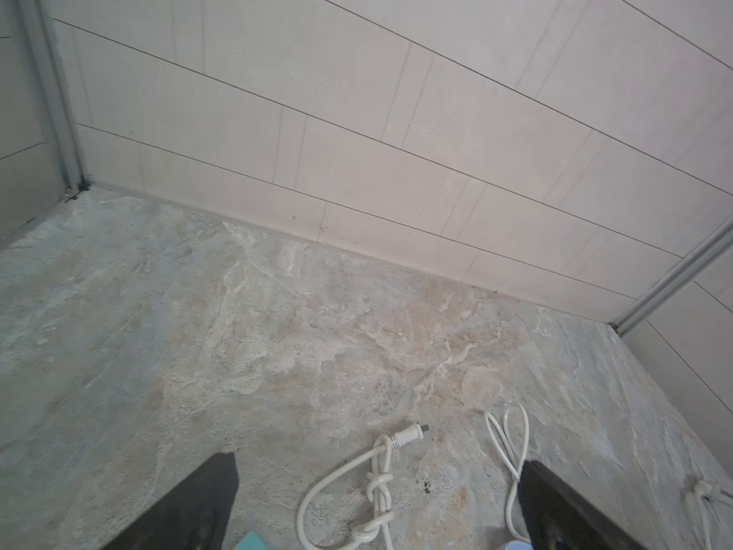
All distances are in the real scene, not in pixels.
Distance of the point at <153, 396> relative to the point at <496, 361>? A rough figure will do. -> 481 millimeters
Which is nearest the camera out of the point at <209, 367> and the point at <493, 73>? -> the point at <209, 367>
Which one's nearer, the point at <153, 396> or the point at <385, 404>? -> the point at <153, 396>
So how far away from us is the point at <496, 361> in this picture? A rough figure will do. -> 509 millimeters
Depth to the point at <724, 21>, please. A rough figure will do. -> 437 millimeters
Checking: how far is the point at <437, 421> from my camera right now? A rough figure will do. -> 390 millimeters
What's the straight distance from the point at <493, 73> over to the point at <209, 367>? A rough figure will do. -> 547 millimeters
